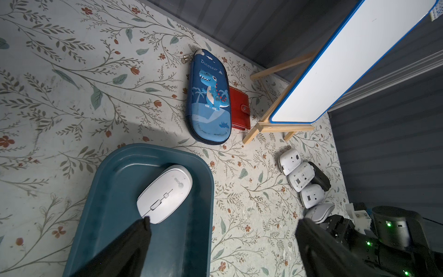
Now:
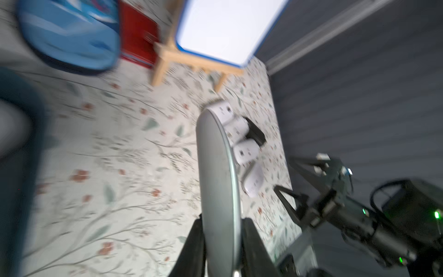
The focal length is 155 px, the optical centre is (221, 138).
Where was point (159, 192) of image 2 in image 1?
[249, 228]
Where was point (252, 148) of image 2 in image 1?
[317, 192]
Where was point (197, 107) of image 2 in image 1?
[272, 156]
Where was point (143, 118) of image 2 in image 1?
[239, 169]
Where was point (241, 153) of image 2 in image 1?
[309, 198]
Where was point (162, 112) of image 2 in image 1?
[249, 163]
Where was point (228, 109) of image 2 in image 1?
[297, 157]
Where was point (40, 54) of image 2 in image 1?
[195, 135]
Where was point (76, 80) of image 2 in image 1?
[207, 147]
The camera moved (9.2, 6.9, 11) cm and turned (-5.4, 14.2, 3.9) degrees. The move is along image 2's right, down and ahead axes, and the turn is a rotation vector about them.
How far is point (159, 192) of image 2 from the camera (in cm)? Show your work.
Match in image 1: (249, 228)
Lens distortion: small, but non-square pixels can throw off triangulation
Estimated depth ~ 26.7 cm
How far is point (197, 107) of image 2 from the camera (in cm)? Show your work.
Match in image 1: (272, 156)
Lens distortion: small
Corrected for the turn = (272, 156) rotated by (5.4, -14.2, -3.9) degrees = (232, 139)
Disparity in x = 232 - 197 = 35 px
Pixels from centre = 232 - 221 = 11 px
Depth = (focal length * move right - pixels from centre * move ahead) / disparity = (155 * 9.2 - 11 * 11) / 35 = (1426 - 121) / 35 = 1305 / 35 = 37.3 cm
